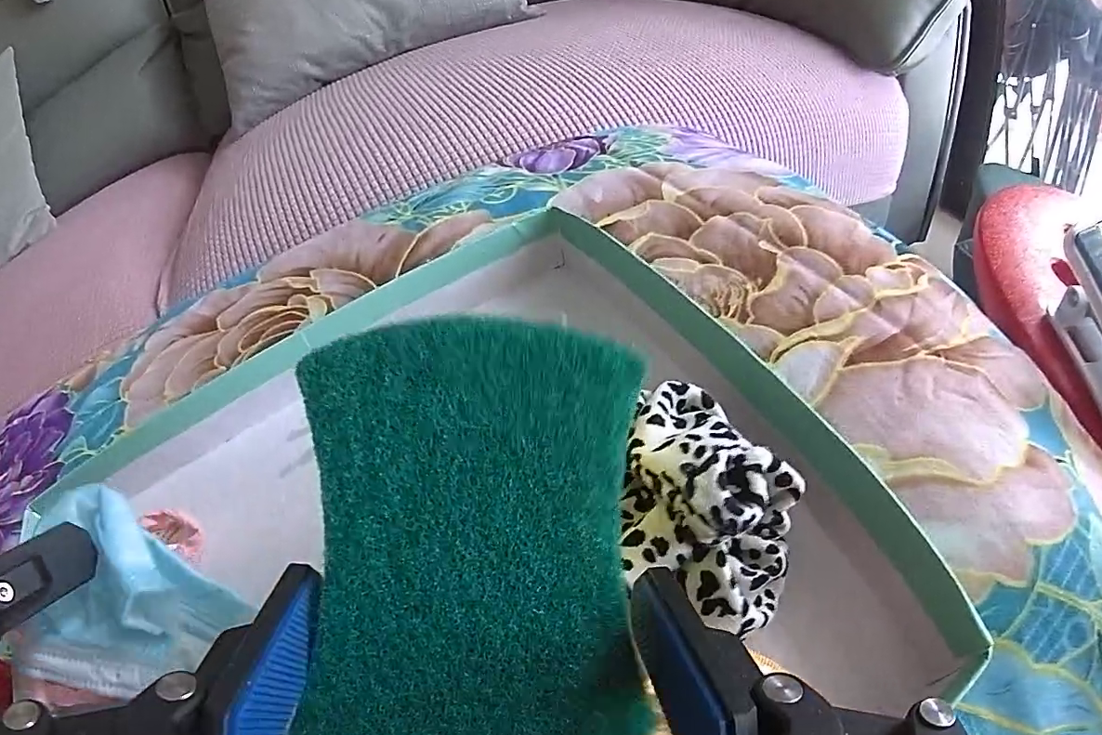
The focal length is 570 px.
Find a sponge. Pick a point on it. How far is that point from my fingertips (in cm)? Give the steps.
Where the fingertips would meet: pixel (477, 580), depth ≈ 12.9 cm
Sponge: pixel (475, 641), depth ≈ 10.2 cm
Ahead = object depth − fingertip depth = 10.2 − 12.9 = -2.7 cm
Right of the fingertips ≈ -0.1 cm
Down from the fingertips ≈ 0.5 cm
Straight-line distance = √(ahead² + right² + down²) = √((-2.7)² + (-0.1)² + 0.5²) = 2.7 cm
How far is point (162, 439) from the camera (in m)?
0.227
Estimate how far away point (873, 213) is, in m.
0.523
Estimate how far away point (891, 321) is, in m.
0.175
